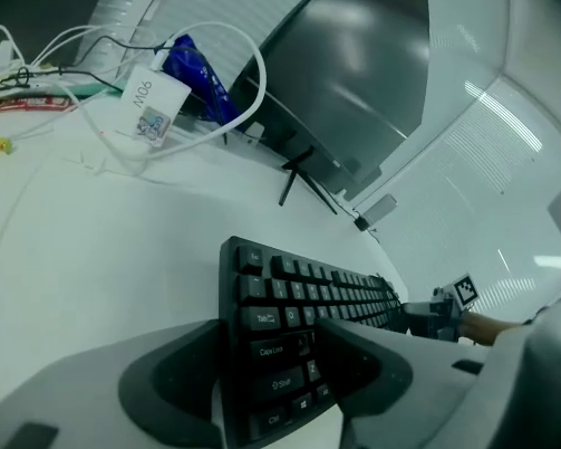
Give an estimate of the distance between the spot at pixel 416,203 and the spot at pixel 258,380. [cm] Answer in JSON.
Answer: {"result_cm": 116}
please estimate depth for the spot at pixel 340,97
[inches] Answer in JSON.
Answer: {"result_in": 9}
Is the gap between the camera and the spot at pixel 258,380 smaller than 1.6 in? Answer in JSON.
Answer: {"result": false}
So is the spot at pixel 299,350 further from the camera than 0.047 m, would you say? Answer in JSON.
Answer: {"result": true}
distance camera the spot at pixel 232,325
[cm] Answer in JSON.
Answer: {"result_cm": 8}
